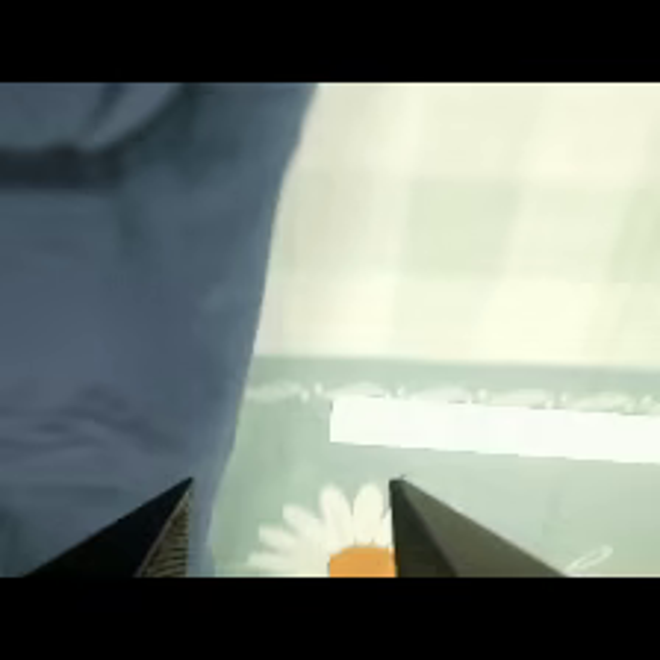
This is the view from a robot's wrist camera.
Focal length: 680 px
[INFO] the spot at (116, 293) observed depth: 26.7 cm
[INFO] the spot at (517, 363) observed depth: 29.2 cm
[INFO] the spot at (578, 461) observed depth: 32.3 cm
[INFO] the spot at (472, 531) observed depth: 15.5 cm
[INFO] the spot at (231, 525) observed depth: 34.1 cm
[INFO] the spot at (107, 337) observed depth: 27.8 cm
